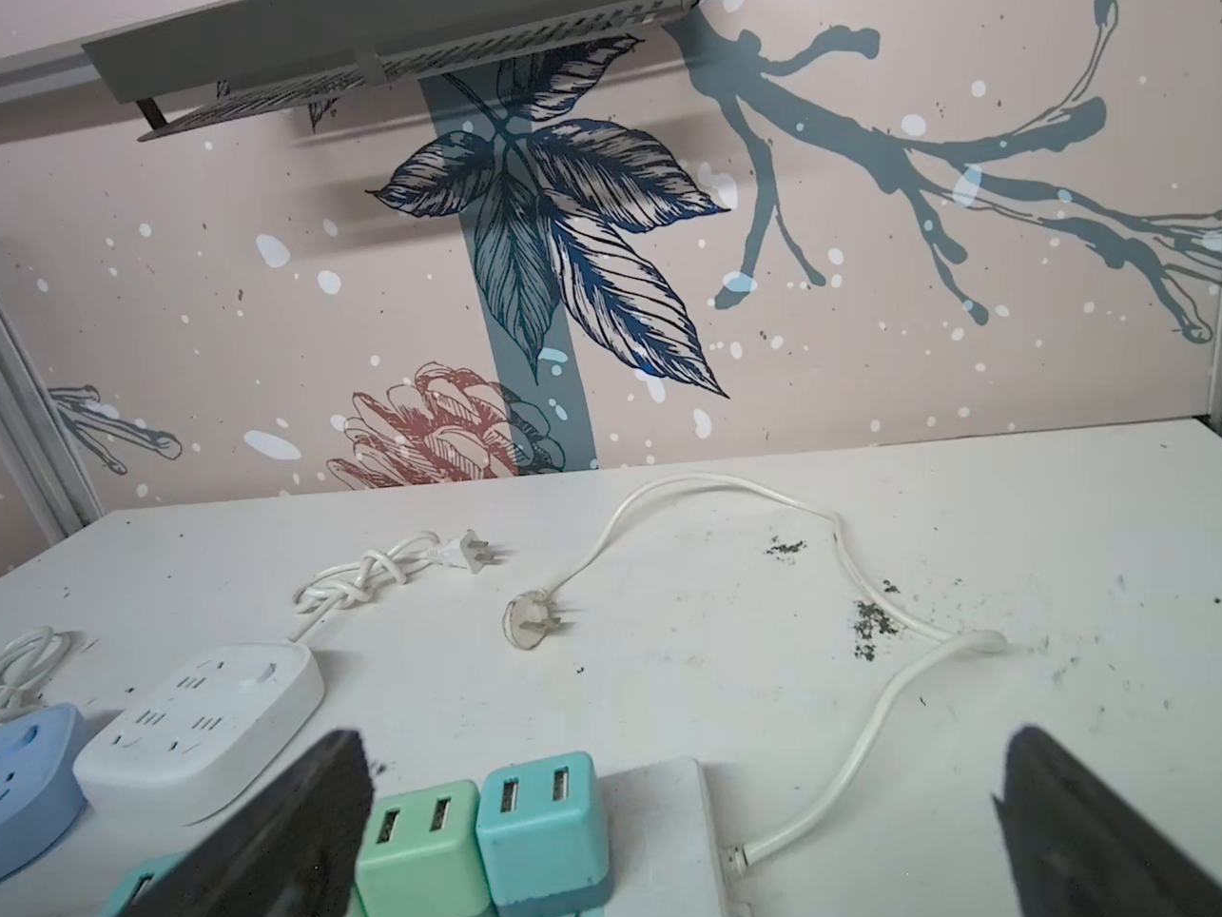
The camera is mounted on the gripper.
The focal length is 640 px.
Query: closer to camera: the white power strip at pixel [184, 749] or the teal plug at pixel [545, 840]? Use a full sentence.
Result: Of the white power strip at pixel [184, 749] and the teal plug at pixel [545, 840], nearest the camera position is the teal plug.
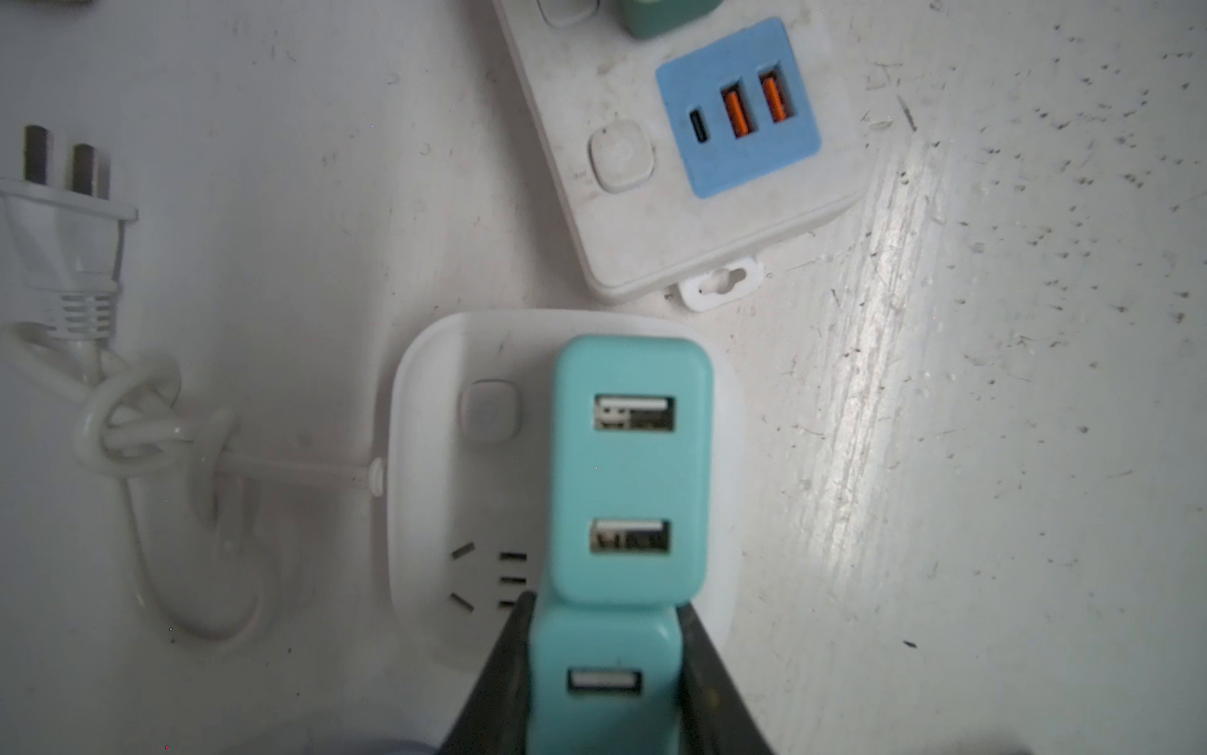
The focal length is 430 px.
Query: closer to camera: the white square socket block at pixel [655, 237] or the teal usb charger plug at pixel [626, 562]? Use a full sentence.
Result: Of the white square socket block at pixel [655, 237] and the teal usb charger plug at pixel [626, 562], nearest the camera position is the teal usb charger plug.
